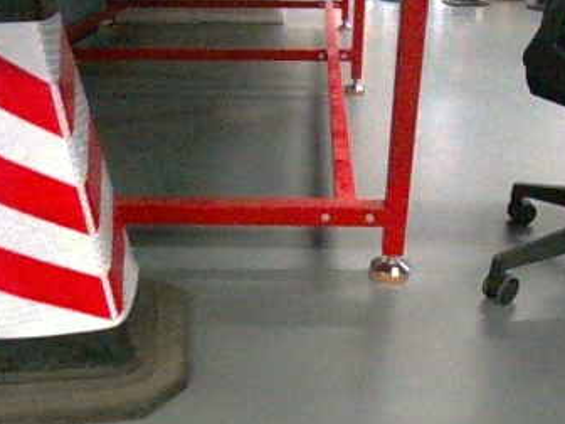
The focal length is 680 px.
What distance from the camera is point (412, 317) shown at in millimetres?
1154

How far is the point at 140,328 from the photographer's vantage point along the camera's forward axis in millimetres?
1055

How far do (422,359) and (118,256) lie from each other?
49.7 centimetres

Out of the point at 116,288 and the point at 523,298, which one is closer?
the point at 116,288

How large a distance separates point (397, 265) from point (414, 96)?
321 millimetres

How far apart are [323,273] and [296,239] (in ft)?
0.505

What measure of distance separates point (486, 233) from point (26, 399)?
98.9cm

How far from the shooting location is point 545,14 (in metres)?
1.132

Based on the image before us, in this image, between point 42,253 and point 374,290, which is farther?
point 374,290

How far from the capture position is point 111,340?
3.135 feet

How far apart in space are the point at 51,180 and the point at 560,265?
973 millimetres

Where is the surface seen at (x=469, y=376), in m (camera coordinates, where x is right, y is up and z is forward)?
(0.289, -0.253, 1.009)

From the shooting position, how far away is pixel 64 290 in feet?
3.024

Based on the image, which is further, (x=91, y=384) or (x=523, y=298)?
(x=523, y=298)

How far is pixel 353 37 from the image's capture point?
7.982 ft

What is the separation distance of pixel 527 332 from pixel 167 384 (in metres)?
0.604

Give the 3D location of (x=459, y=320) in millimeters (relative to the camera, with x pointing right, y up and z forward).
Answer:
(307, -189, 1147)

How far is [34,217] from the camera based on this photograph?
891 mm

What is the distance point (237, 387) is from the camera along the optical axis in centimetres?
98.6

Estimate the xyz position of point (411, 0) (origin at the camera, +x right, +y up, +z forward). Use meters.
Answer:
(0.196, 0.319, 1.066)

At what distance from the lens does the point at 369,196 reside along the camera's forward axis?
64.58 inches
